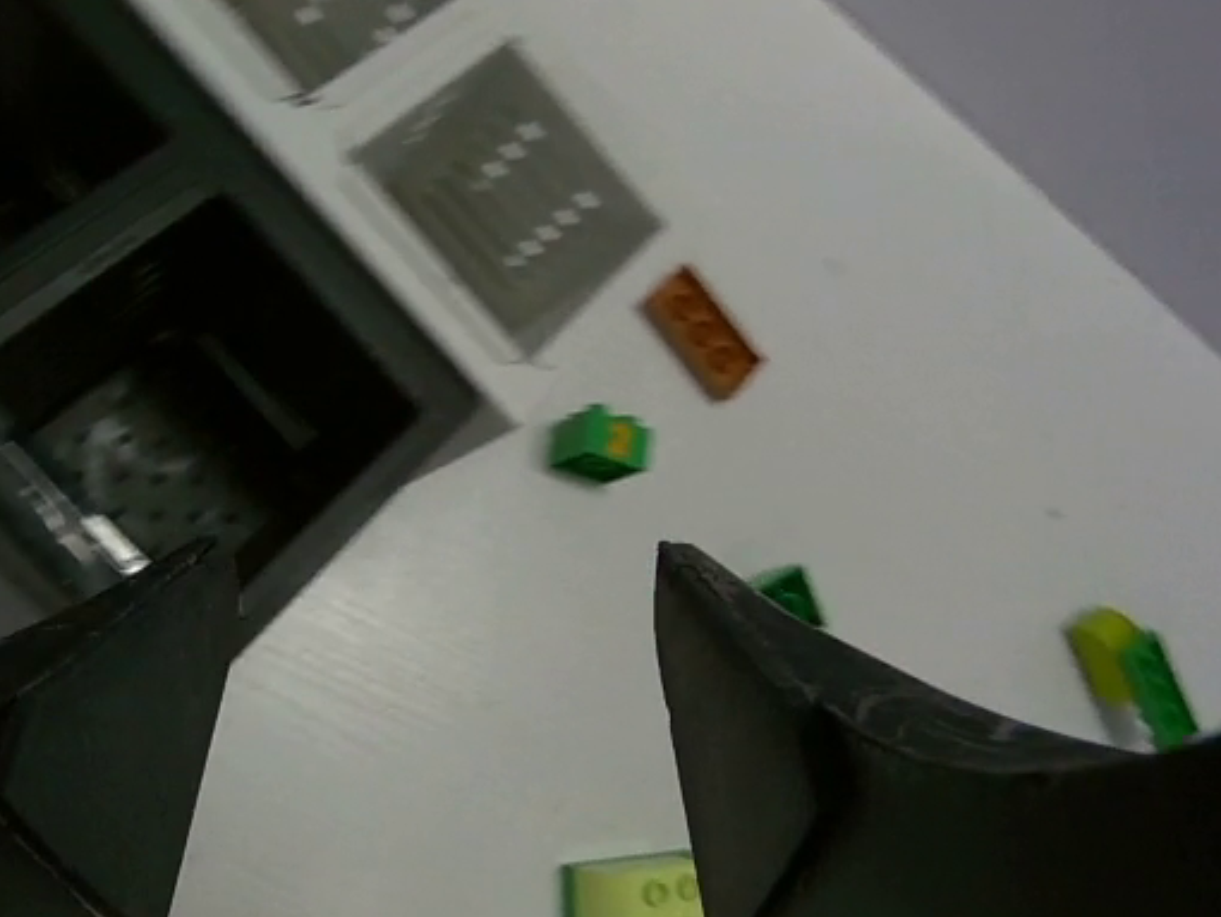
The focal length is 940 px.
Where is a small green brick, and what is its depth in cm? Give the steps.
Location: (602, 446)
Opposite edges: (551, 432), (651, 456)
Size in pixels = √((651 - 551)² + (456 - 432)²) = 103 px
Real size ≈ 4.4 cm
Depth = focal length × real size / size in pixels = 940 × 4.4 / 103 = 40.2 cm
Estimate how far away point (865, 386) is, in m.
0.510
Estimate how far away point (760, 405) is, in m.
0.473
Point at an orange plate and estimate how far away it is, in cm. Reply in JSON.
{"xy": [702, 331], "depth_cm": 45.7}
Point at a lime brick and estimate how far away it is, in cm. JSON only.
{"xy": [638, 911], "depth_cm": 35.4}
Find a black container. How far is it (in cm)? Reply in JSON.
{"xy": [65, 269], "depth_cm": 21.3}
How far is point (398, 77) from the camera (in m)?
0.263
